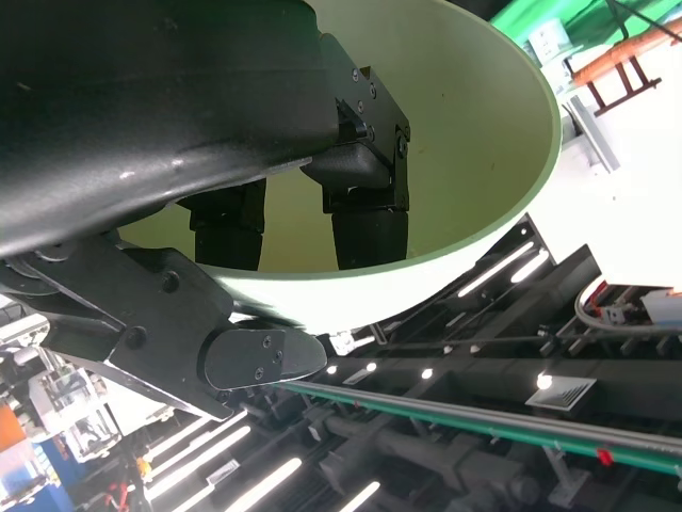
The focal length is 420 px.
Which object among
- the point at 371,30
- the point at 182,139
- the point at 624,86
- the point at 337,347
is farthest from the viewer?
the point at 337,347

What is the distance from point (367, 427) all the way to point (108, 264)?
16.356ft

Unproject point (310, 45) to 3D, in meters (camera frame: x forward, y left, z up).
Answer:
(0.078, 0.007, 0.040)

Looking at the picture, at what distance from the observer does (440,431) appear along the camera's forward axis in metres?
4.277

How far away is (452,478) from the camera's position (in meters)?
3.611

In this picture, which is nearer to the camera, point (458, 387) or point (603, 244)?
point (603, 244)

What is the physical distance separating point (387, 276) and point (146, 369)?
6.3 cm

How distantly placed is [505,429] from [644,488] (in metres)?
0.960

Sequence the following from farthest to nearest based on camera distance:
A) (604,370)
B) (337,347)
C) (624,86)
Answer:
(604,370), (337,347), (624,86)

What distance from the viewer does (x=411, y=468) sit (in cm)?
413.0

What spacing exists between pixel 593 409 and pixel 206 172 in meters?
4.099

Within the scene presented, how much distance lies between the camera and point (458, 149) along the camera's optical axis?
8.53 inches

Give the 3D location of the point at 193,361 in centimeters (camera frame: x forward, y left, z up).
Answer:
(9.0, 3.3, -2.3)

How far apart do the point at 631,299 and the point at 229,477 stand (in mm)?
5144

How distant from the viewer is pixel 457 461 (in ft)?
11.877

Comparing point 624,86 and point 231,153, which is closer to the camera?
point 231,153

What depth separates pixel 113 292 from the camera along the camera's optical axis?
0.075 metres

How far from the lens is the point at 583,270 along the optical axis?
5.132 meters

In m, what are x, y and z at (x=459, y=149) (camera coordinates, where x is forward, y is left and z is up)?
(0.216, -0.058, 0.055)

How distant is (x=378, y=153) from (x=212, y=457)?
6.314 metres

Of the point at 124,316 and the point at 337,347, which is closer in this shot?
the point at 124,316

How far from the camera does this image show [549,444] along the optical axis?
123.42 inches

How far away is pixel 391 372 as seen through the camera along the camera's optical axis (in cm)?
554.6
